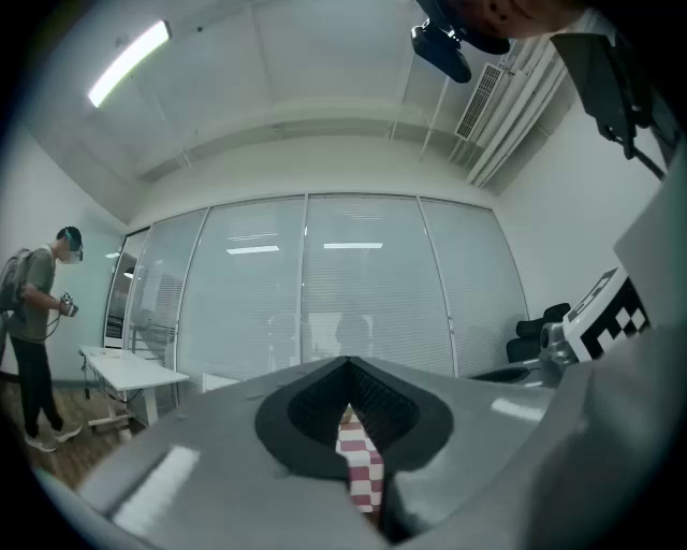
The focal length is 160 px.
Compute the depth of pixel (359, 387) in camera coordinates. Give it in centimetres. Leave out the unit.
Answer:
8.7
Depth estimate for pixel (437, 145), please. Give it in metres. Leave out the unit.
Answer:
1.783
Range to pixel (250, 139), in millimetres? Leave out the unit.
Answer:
1624
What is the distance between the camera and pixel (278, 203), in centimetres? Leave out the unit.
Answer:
133.1
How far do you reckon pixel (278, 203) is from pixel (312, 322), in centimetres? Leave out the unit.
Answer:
107.9
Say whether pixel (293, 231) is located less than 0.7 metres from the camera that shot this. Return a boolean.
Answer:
false
